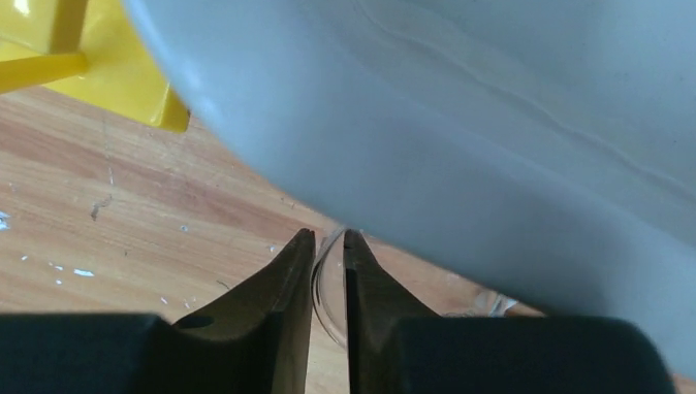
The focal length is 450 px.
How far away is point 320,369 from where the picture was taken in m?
0.226

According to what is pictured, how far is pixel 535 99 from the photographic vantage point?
0.173 metres

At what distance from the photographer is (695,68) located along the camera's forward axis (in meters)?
0.171

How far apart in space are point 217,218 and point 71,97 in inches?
2.95

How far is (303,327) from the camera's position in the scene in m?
0.115

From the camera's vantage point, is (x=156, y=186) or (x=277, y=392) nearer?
(x=277, y=392)

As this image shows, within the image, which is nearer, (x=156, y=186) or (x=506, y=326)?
(x=506, y=326)

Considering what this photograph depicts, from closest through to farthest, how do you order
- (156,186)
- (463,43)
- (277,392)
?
(277,392)
(463,43)
(156,186)

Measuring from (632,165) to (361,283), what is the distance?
14.8 centimetres

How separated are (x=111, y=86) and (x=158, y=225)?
6.4 centimetres

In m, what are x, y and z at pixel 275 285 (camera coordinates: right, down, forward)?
(-0.015, 0.019, 0.095)

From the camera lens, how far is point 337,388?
23.0 centimetres

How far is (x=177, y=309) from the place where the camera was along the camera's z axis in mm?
212

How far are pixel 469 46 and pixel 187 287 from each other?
0.161 metres

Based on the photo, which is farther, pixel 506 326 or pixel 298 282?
pixel 298 282

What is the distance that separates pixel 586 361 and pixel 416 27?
0.149 m

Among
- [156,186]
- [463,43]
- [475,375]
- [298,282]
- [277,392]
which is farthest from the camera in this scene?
[156,186]

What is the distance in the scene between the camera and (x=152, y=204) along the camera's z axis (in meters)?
0.191

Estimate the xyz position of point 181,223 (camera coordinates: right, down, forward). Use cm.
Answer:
(-7.3, 1.1, 19.5)

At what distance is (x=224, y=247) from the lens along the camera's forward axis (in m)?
0.199

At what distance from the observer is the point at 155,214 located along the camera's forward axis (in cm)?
19.3

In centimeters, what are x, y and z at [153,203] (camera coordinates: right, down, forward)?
(-8.4, 0.3, 19.1)

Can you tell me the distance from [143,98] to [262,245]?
79 mm
